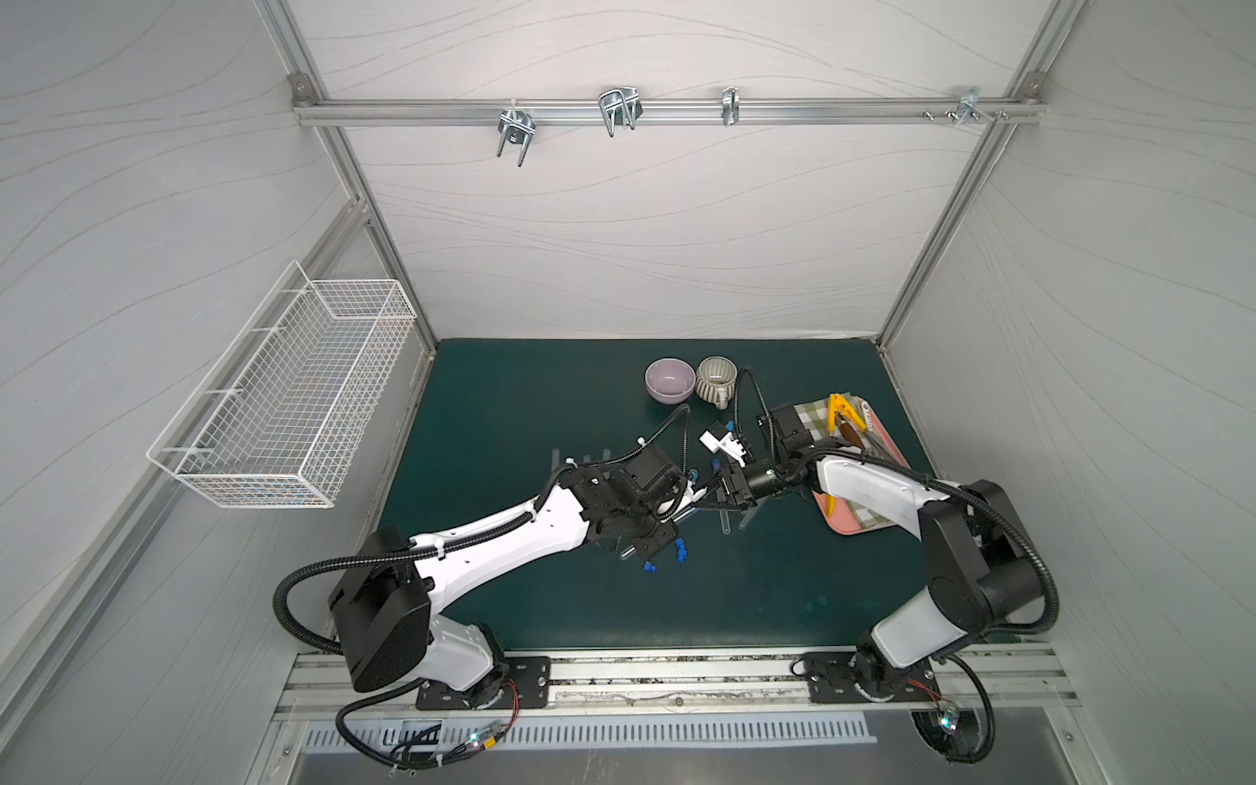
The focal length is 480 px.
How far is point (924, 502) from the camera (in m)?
0.51
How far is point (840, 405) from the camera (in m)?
1.06
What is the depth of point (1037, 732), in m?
0.71
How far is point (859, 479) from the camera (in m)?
0.59
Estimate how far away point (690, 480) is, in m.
0.69
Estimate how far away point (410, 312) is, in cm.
81.3
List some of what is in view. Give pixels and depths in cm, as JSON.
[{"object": "checked cloth", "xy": [816, 412], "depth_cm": 108.3}, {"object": "yellow tongs", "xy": [836, 403], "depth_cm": 106.7}, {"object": "test tube ten", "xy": [748, 512], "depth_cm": 92.8}, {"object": "aluminium base rail", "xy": [602, 686], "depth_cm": 76.0}, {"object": "purple bowl", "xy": [670, 381], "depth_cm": 112.0}, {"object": "brown handled utensil", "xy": [850, 434], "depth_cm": 103.9}]
